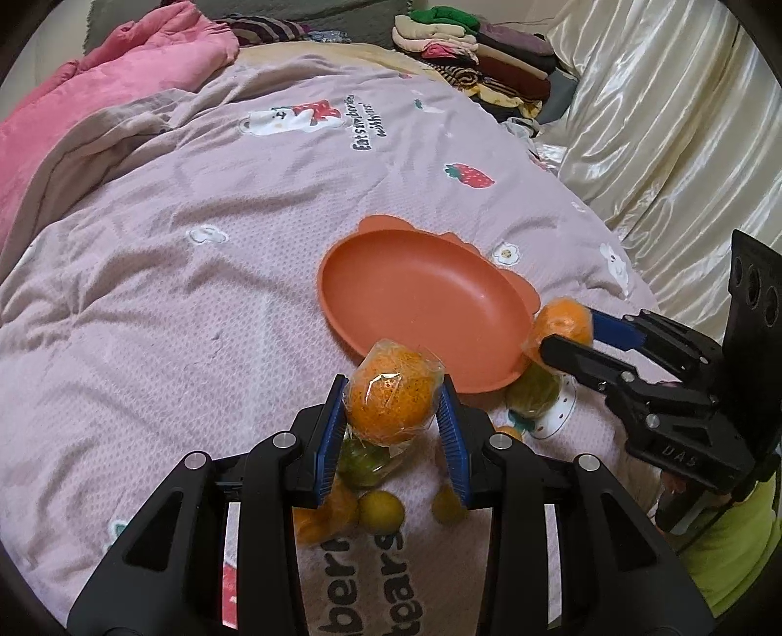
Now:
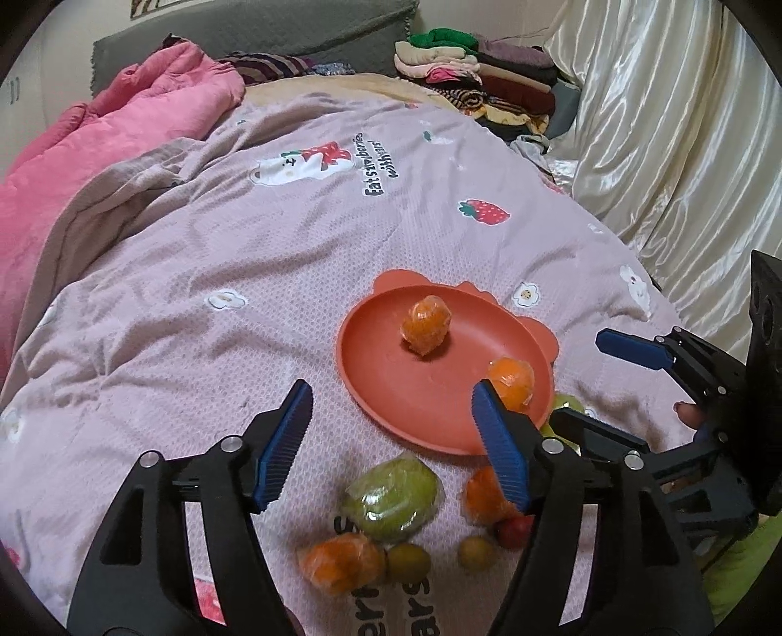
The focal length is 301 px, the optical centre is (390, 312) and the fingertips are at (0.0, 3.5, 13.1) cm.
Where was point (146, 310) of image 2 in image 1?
[126, 243]
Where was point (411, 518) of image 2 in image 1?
[384, 462]
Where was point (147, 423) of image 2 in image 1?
[117, 358]
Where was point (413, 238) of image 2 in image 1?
[397, 191]
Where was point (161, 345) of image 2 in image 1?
[137, 279]
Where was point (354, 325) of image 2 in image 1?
[335, 262]
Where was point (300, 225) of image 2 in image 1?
[286, 170]
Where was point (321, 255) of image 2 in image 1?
[306, 197]
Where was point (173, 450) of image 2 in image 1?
[141, 385]
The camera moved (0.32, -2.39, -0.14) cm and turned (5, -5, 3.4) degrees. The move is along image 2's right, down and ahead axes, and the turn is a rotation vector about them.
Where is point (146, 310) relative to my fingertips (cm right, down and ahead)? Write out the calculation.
Match in image 1: (126, 243)
Lens distortion: too large to triangulate
Depth ≈ 17.4 cm
Right of the camera ≈ -18.6 cm
Down from the camera ≈ -0.1 cm
Offset = (right, down, depth) − fingertips = (-18.6, -0.1, 17.4) − (0.0, 3.5, 13.1) = (-18.6, -3.6, 4.3) cm
Between the fingers? no
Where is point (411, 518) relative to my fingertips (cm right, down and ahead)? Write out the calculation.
Match in image 1: (384, 462)
Lens distortion: too large to triangulate
Depth ≈ 12.8 cm
Right of the camera ≈ 1.1 cm
Down from the camera ≈ 10.6 cm
Offset = (right, down, depth) − fingertips = (1.1, 10.6, 12.8) − (0.0, 3.5, 13.1) = (1.1, 7.1, -0.3) cm
Between the fingers? no
